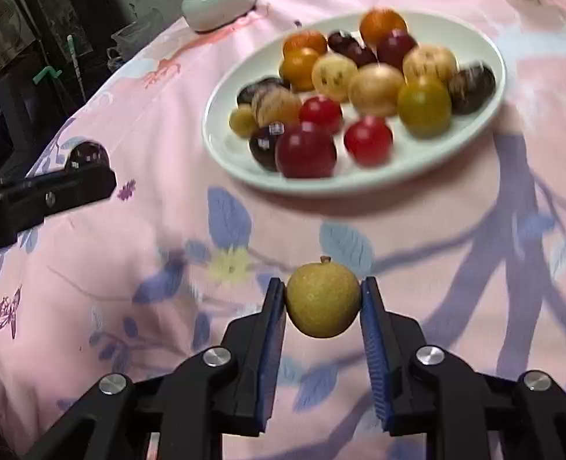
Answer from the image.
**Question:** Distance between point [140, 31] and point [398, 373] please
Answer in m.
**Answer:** 1.310

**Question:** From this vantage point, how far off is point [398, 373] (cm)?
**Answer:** 7.6

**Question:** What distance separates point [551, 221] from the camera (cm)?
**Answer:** 16.4

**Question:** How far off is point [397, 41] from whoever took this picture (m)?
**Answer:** 0.263

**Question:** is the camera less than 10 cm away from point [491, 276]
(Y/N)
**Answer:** N

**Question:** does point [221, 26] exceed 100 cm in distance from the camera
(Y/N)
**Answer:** N

